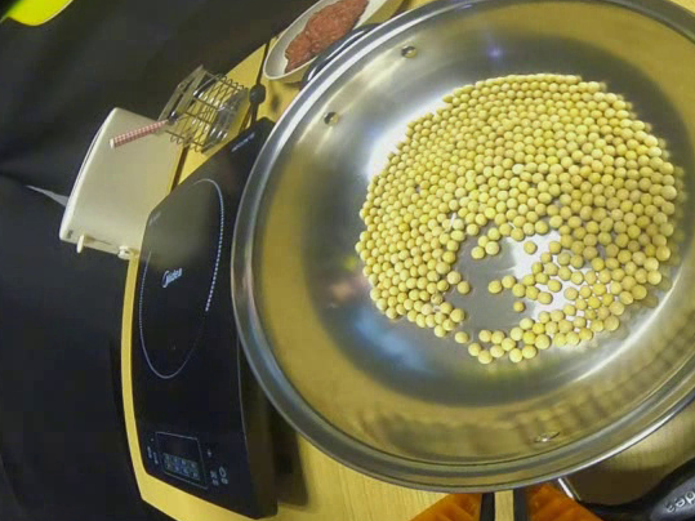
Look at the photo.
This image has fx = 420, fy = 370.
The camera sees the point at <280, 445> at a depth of 29 cm.
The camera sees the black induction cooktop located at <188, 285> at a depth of 34 cm.
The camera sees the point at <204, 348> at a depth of 30 cm.
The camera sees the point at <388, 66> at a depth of 23 cm.
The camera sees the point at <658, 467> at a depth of 12 cm.
